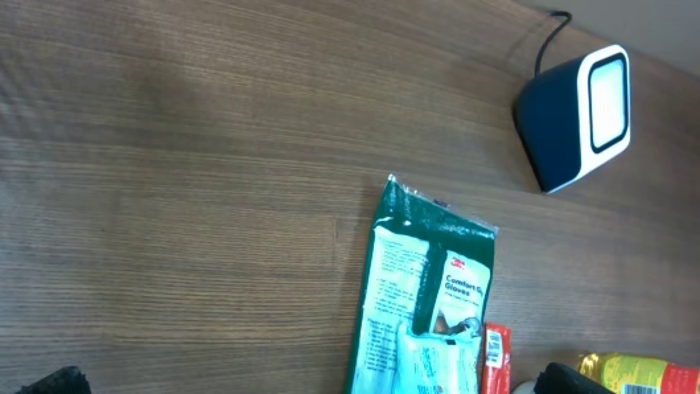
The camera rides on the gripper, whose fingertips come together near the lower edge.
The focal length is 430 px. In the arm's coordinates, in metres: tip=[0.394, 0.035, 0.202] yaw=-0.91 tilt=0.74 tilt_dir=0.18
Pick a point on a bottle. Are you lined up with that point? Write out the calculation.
Bottle: at (684, 392)
Spot straight below the gripper: (189, 340)
Offset right in the picture: about 0.401 m
Offset up in the picture: about -0.045 m
Picture right, in the arm's axes = (cos(yaw), sin(yaw)) = (cos(-0.91), sin(-0.91)) = (0.614, -0.790)
Picture up, in the arm's axes = (-sin(yaw), cos(yaw)) = (0.790, 0.614)
Move = offset right * picture right + offset up * picture up = 0.401 * (0.614, -0.790) + (-0.045) * (0.790, 0.614) = (0.211, -0.344) m
Goal = tip + move = (0.394, 0.035) + (0.211, -0.344) = (0.605, -0.309) m
Distance to move = sqrt(0.211^2 + (-0.344)^2) = 0.404 m
Lined up (within 0.02 m)? 0.404 >= 0.02, so no
